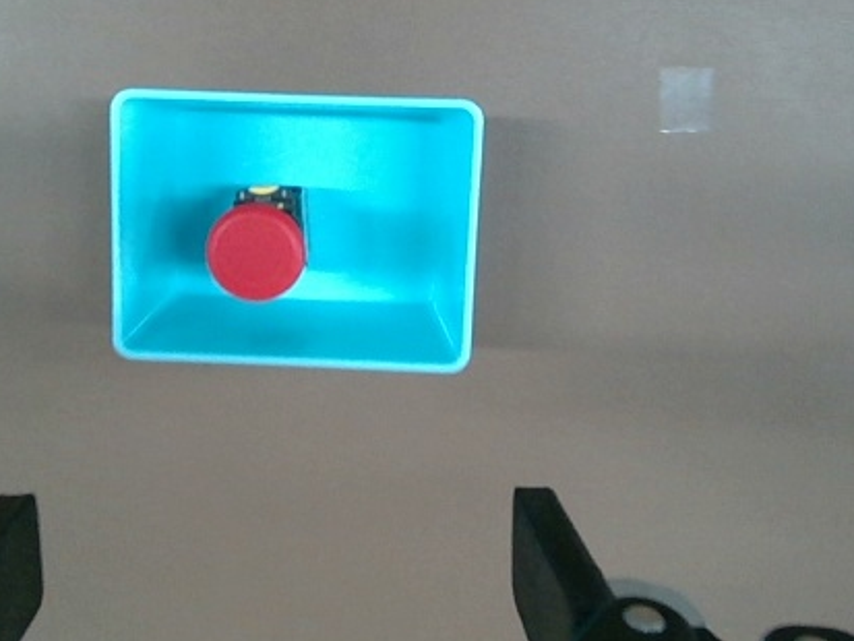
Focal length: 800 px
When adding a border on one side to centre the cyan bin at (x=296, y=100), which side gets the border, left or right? left
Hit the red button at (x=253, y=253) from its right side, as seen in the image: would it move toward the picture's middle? no
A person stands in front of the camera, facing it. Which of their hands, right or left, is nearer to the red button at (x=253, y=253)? right
